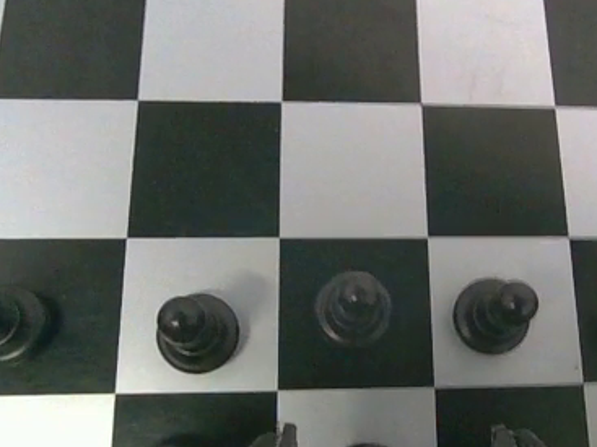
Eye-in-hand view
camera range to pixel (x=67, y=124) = 5.7 inches
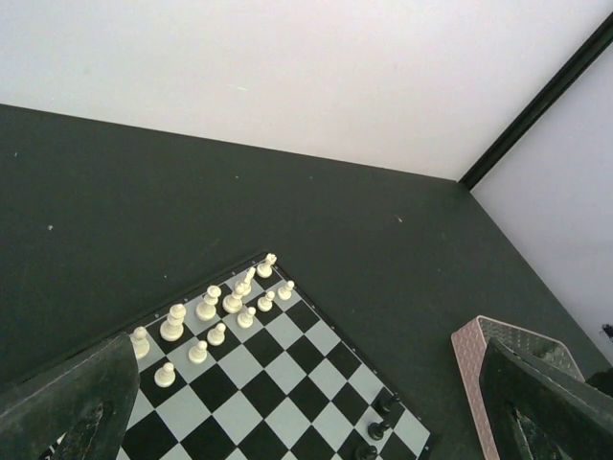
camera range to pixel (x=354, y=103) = 25.8 inches
